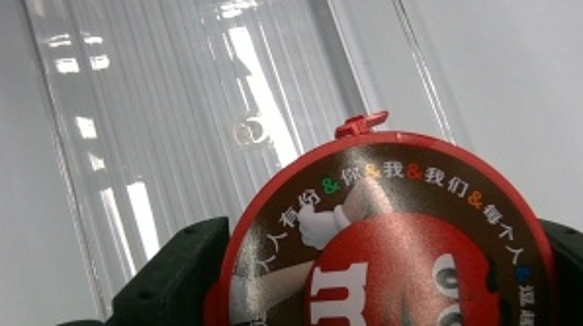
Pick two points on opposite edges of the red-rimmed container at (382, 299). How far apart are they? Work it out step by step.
Actual size ≈ 5.5 cm
Edge pixels: (220, 281), (552, 281)
Size in the image = 552 - 220 = 332 px
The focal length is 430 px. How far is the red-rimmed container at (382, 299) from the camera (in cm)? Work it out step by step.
Depth = focal length × actual size / size in the image = 430 × 5.5 / 332 = 7.1 cm
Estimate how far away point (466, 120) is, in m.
0.277
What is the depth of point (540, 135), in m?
0.286
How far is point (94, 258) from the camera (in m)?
0.221
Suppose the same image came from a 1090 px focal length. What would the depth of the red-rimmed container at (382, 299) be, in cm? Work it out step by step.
Depth = focal length × actual size / size in the image = 1090 × 5.5 / 332 = 18.1 cm
